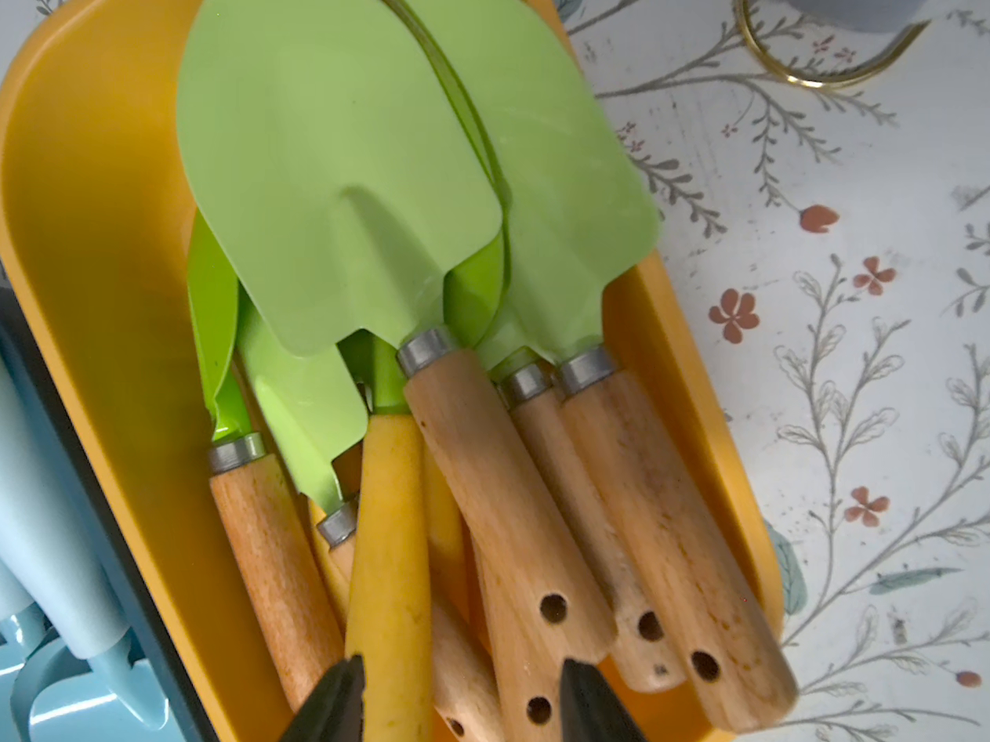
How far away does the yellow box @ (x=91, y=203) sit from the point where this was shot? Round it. About 17 cm.
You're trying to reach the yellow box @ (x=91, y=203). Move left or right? Left.
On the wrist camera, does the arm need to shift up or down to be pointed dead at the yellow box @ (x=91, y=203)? Up.
